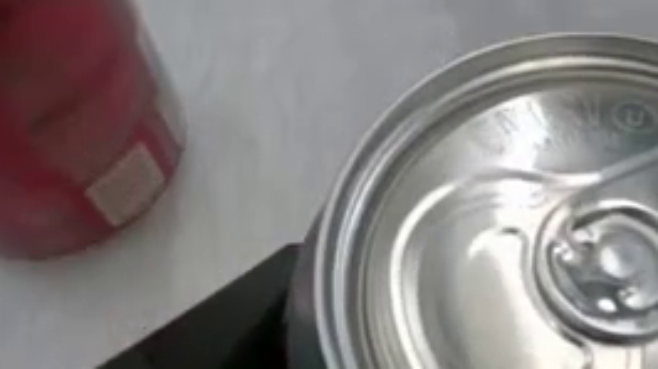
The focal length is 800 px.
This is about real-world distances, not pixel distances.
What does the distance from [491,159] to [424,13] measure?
184 mm

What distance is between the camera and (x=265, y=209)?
0.228m

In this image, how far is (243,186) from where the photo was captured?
0.233 m

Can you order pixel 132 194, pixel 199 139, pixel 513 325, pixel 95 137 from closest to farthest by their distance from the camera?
1. pixel 513 325
2. pixel 95 137
3. pixel 132 194
4. pixel 199 139

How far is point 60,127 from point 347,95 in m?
0.091

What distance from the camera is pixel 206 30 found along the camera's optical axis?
0.261 metres

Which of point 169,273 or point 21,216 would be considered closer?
point 21,216

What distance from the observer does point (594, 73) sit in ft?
0.279

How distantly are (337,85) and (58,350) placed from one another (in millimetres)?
103

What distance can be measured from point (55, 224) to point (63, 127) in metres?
0.033

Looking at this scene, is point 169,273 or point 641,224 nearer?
point 641,224

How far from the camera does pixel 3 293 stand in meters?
0.225

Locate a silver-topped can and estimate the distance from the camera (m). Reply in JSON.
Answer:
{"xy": [614, 310], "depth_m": 0.071}

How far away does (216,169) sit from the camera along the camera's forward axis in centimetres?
23.6

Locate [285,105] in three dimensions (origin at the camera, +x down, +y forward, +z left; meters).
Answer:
(-0.024, 0.245, 0.011)

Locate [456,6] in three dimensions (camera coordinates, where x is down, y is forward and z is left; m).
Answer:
(-0.058, 0.257, -0.041)

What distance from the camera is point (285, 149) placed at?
0.237m

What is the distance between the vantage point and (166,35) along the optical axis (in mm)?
261
